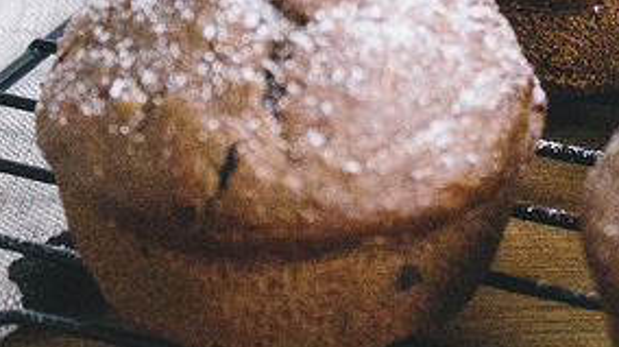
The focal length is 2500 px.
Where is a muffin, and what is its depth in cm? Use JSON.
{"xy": [290, 132], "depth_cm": 35.3}
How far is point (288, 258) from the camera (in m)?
0.357
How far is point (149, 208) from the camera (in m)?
0.355
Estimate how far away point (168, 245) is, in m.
0.359
